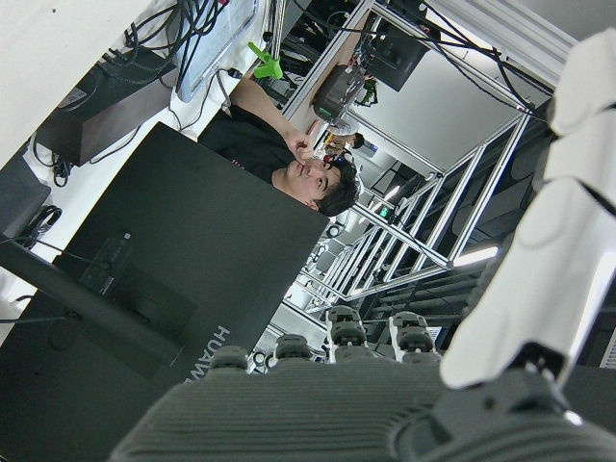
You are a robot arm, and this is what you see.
**Question:** Range to the spot at pixel (7,313), in m?
**Answer:** 0.746

**Question:** Of the spot at pixel (241,326) and the spot at pixel (243,113), is the latter farther from the camera? Yes or no?
**Answer:** yes

**Question:** Find the distance between the spot at pixel (122,38) and the spot at pixel (243,113). [m]
**Answer:** 0.866

**Question:** please estimate depth for the spot at pixel (122,38)
[m]
**Answer:** 0.656

**Question:** What is the distance between the camera and the spot at pixel (172,75), in m?
**Answer:** 0.730

